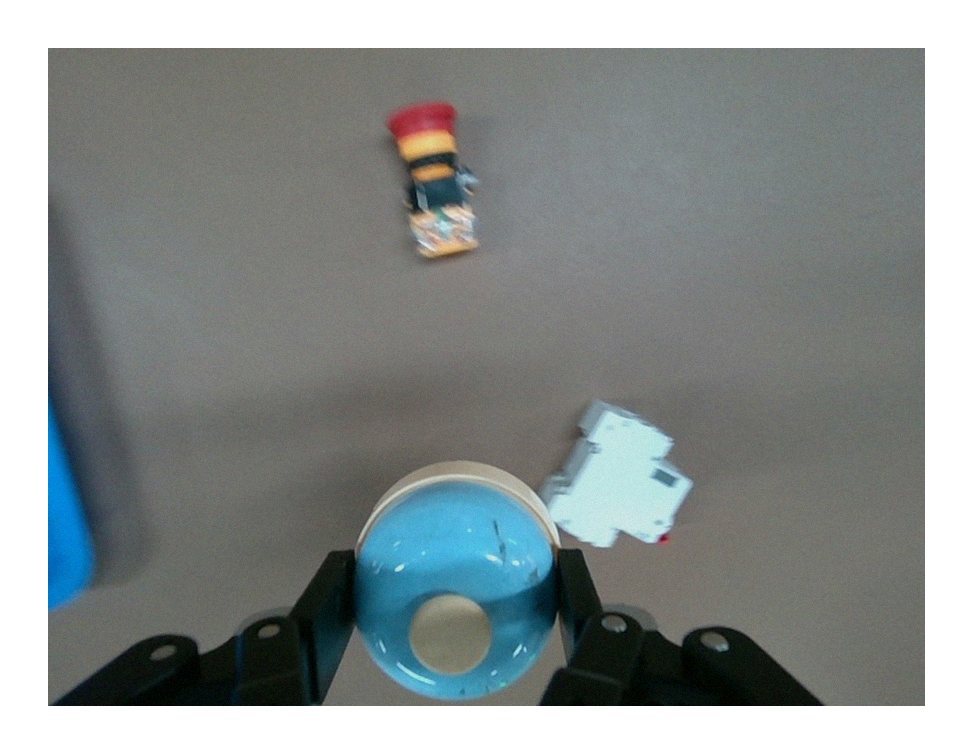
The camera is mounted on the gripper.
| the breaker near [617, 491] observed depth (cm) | 30.7 |
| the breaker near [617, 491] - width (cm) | 7.1 |
